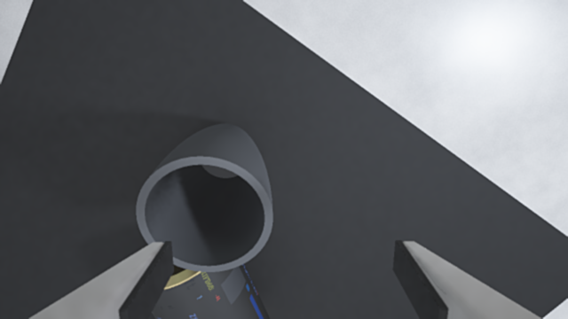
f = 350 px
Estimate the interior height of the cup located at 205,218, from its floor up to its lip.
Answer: 8.7 centimetres
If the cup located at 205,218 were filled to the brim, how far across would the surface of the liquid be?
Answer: 6.1 centimetres
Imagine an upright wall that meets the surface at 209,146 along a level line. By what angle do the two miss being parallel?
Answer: 2 deg
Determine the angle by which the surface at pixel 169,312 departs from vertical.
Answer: 76 deg
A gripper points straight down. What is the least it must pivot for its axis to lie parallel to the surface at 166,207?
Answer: 4 deg
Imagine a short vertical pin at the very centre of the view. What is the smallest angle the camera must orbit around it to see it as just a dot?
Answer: 23 deg
